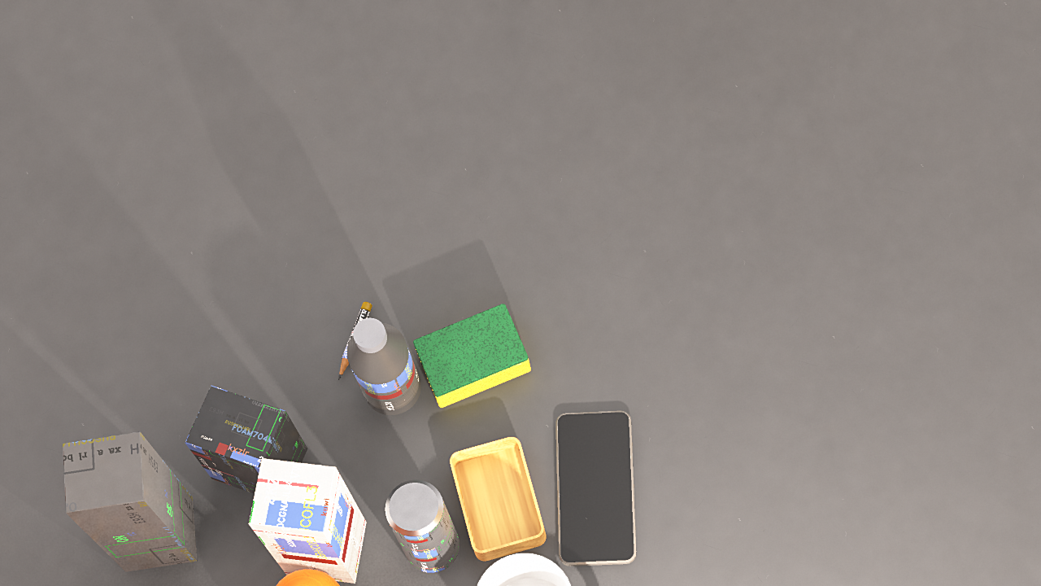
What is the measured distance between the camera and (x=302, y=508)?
1819 mm

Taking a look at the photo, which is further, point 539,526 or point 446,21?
point 446,21

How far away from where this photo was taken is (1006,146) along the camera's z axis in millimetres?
2085

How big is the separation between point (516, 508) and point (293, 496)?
0.832 ft

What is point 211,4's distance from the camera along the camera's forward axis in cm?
223.2

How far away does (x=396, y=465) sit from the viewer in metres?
2.01

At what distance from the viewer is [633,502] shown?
6.460 ft

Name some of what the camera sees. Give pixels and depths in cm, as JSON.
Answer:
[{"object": "can", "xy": [422, 526], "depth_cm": 184.7}]

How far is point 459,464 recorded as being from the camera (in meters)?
2.00

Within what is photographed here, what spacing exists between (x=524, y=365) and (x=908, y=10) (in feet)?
1.83

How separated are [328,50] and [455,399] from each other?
1.398ft

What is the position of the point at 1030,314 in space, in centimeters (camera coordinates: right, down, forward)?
(49.7, 2.1, 201.5)

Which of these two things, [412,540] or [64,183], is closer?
[412,540]

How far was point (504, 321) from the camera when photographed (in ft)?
6.62

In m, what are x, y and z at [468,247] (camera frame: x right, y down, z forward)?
(-0.053, -0.046, 2.095)

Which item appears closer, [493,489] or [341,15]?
[493,489]

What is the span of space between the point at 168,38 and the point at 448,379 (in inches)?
20.49

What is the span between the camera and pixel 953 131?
2.10 m
